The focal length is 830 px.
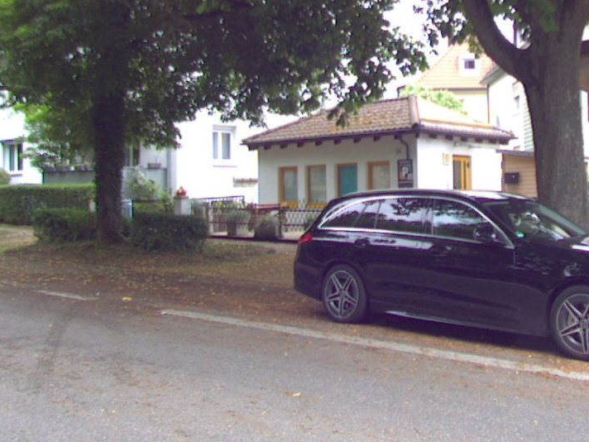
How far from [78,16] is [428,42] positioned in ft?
21.5

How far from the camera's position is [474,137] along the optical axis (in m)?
22.5

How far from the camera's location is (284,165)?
2466 cm

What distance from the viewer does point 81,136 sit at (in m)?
17.4

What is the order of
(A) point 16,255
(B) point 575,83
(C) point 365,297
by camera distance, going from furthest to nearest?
1. (A) point 16,255
2. (B) point 575,83
3. (C) point 365,297

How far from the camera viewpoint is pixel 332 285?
8983 mm

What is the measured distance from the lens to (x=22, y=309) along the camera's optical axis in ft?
33.5

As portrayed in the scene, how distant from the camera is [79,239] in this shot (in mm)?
18715

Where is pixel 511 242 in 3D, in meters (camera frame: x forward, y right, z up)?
(7.28, 1.96, -0.20)

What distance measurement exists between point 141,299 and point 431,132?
1153cm

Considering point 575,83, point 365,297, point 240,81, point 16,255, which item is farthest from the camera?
point 16,255

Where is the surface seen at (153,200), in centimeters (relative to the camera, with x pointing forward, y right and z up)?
(2789, -457, 69)

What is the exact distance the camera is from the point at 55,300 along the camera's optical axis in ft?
37.1

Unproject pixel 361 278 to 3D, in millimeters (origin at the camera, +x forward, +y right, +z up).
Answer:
(8739, 719, -581)

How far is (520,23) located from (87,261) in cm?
958

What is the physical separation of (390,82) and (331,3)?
371cm

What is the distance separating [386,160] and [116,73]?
8.52 metres

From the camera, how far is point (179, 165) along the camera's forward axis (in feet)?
92.7

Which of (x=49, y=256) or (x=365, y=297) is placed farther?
(x=49, y=256)

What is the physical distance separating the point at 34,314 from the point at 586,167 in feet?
22.8

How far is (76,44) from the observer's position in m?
14.6

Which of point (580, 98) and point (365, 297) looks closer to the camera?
point (365, 297)

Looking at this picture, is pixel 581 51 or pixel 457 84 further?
pixel 457 84
